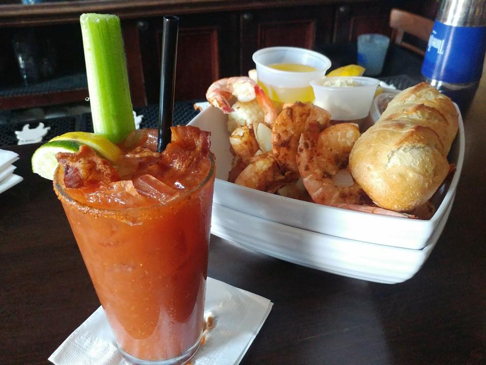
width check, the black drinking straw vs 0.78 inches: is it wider No
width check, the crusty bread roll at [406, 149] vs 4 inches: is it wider No
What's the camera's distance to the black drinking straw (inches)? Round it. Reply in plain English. From where the picture was taken, the black drinking straw is about 13 inches away.
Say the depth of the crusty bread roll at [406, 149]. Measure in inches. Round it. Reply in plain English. The crusty bread roll at [406, 149] lies at roughly 16 inches from the camera.
